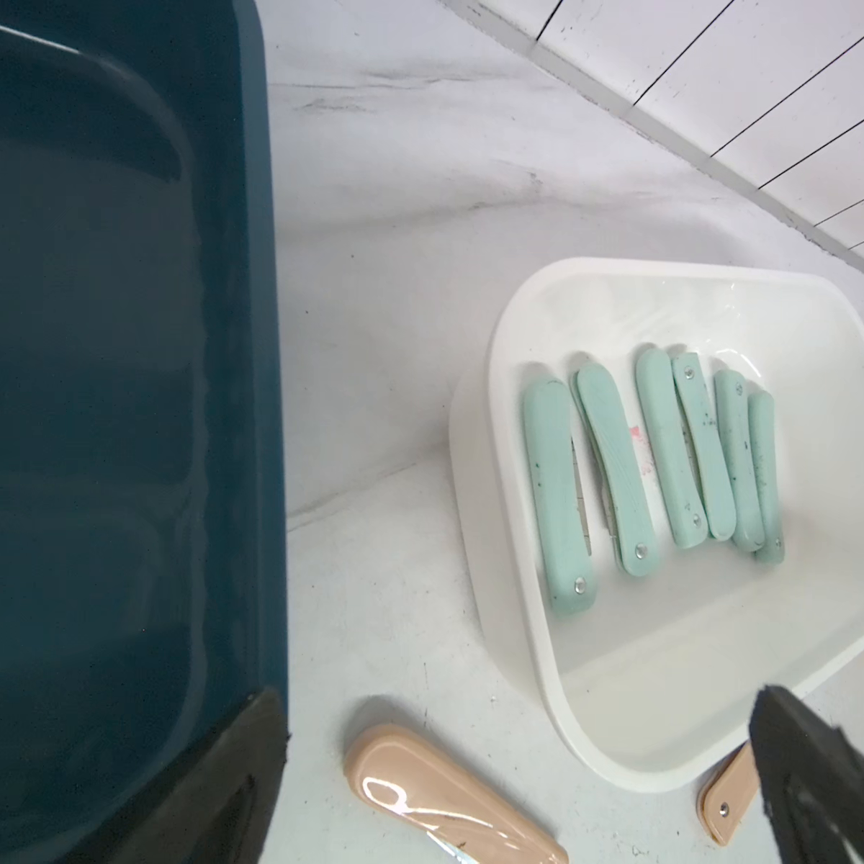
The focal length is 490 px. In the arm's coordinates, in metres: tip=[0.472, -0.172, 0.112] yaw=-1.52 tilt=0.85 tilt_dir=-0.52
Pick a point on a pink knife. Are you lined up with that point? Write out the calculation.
Pink knife: at (447, 801)
Where the gripper would land if lowered vertically: (369, 638)
Gap right in the image ≈ 0.027 m
Gap up in the image ≈ -0.049 m
Image right, in the arm's axes = (cos(yaw), sin(yaw)) = (cos(-1.52), sin(-1.52)) = (0.051, -0.999)
Image up, in the arm's axes = (-sin(yaw), cos(yaw)) = (0.999, 0.051)
Move = gap right × image right + gap up × image up = 0.027 × (0.051, -0.999) + (-0.049) × (0.999, 0.051) = (-0.048, -0.029) m
New position = tip + move = (0.472, -0.172) + (-0.048, -0.029) = (0.424, -0.201) m
Distance to move = √((-0.048)² + (-0.029)²) = 0.056 m
Lined up (within 0.02 m)? 0.056 ≥ 0.02, so no
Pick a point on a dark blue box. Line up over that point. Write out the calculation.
Dark blue box: at (15, 376)
Where the gripper would land if lowered vertically: (369, 638)
Gap right in the image ≈ -0.102 m
Gap up in the image ≈ 0.072 m
Image right, in the arm's axes = (cos(yaw), sin(yaw)) = (cos(-1.52), sin(-1.52)) = (0.051, -0.999)
Image up, in the arm's axes = (-sin(yaw), cos(yaw)) = (0.999, 0.051)
Move = gap right × image right + gap up × image up = -0.102 × (0.051, -0.999) + 0.072 × (0.999, 0.051) = (0.067, 0.106) m
New position = tip + move = (0.472, -0.172) + (0.067, 0.106) = (0.539, -0.066) m
Distance to move = √(0.067² + 0.106²) = 0.125 m
Lined up to begin with (within 0.02 m)? 0.125 ≥ 0.02, so no
